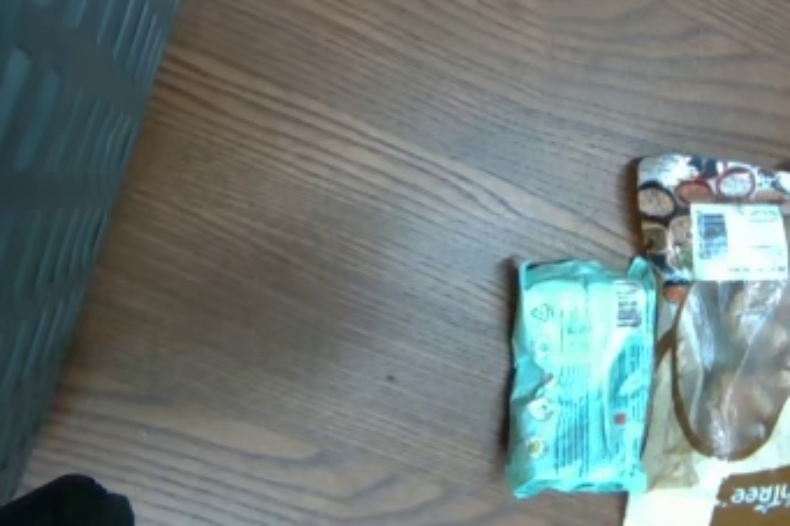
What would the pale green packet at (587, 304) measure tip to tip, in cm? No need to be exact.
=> about 11 centimetres
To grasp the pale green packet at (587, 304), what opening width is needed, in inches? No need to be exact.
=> about 3 inches
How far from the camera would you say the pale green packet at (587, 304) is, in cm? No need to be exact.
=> about 38 centimetres
